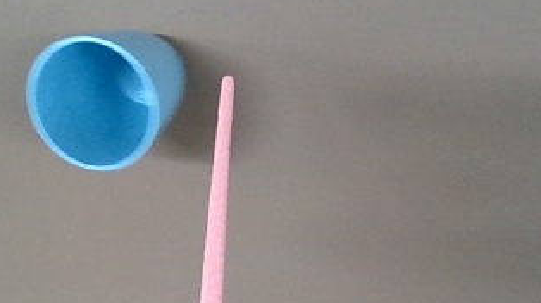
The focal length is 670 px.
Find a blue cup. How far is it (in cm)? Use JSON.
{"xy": [107, 90], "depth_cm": 47.2}
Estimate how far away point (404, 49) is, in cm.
44.2
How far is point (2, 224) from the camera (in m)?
0.558
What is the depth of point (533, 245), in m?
0.481
